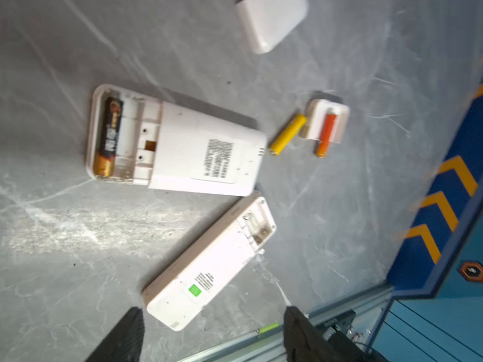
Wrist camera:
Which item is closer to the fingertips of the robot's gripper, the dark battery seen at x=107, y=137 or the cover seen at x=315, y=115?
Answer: the dark battery
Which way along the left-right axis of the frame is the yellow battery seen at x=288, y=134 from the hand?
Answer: right
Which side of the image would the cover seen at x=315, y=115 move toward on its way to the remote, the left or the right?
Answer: left
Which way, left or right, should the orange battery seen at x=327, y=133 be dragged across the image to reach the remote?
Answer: left
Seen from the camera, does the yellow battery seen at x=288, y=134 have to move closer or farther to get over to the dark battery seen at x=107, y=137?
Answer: closer
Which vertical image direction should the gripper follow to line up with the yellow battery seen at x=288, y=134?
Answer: up
